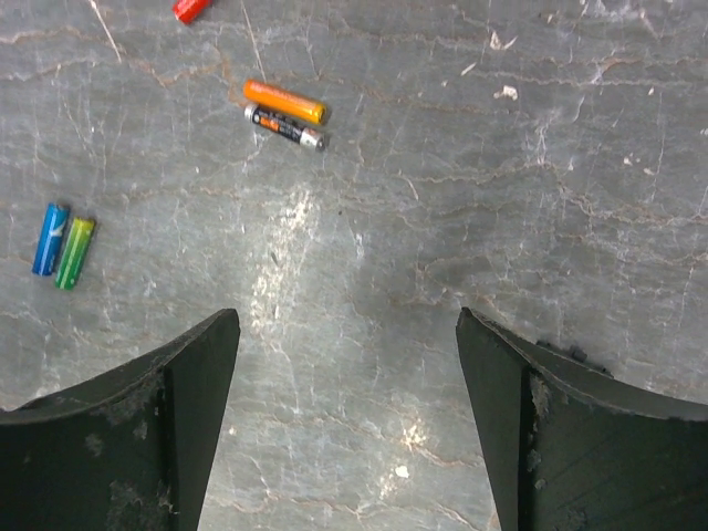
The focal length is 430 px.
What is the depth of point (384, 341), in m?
0.229
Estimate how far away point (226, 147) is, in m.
0.234
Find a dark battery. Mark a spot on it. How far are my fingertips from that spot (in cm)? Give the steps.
Where the fingertips would meet: at (345, 319), depth: about 14.9 cm
Dark battery: at (263, 116), depth: about 22.0 cm
Ahead = object depth - fingertip depth = 22.0 - 14.9 = 7.1 cm
Right of the fingertips: about -4.3 cm
Down from the fingertips: about -9.4 cm
Distance = sqrt(ahead^2 + right^2 + down^2) = sqrt(7.1^2 + (-4.3)^2 + (-9.4)^2) = 12.5 cm
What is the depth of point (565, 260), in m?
0.211
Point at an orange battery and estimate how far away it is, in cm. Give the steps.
Location: (271, 96)
Edges: (243, 87), (325, 116)
Apparent size = sqrt((325 - 243)^2 + (116 - 87)^2) = 87 px
Real size: about 4.5 cm
Depth = focal length * real size / apparent size = 430 * 4.5 / 87 = 22.2 cm
